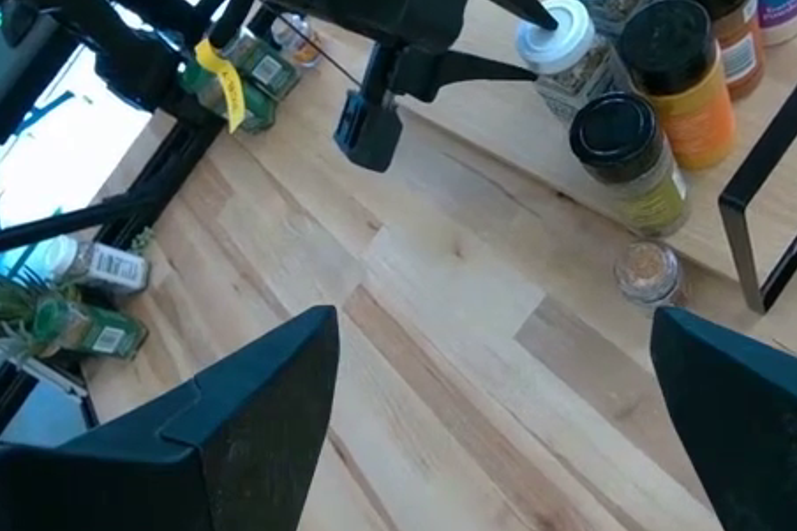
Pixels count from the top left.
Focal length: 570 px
> How wide is the small jar @ x=619, y=147 where the fingers would close on it in centimeters?
3.5 cm
> Depth of the small jar @ x=619, y=147 from the viewer in centimeters?
28.3 cm
